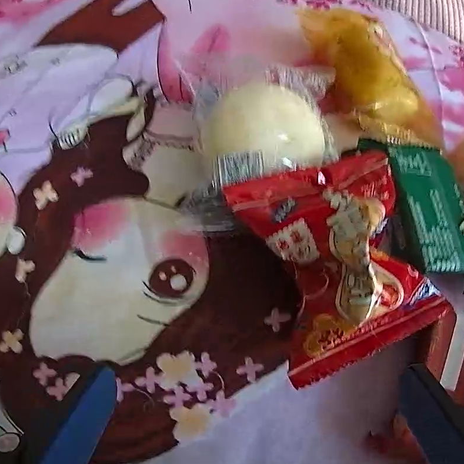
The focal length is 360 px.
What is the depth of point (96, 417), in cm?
9.2
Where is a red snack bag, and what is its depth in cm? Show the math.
Pixel: (320, 220)
Endpoints: (307, 169), (373, 352)
Span in the image = √((373 − 307)² + (352 − 169)²) = 195 px
True span ≈ 7.7 cm
Distance from the camera = focal length × true span ÷ span in the image = 360 × 7.7 ÷ 195 = 14.2 cm
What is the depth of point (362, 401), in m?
0.144
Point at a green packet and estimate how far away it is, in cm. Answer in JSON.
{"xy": [431, 206], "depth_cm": 15.3}
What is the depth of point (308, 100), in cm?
15.4
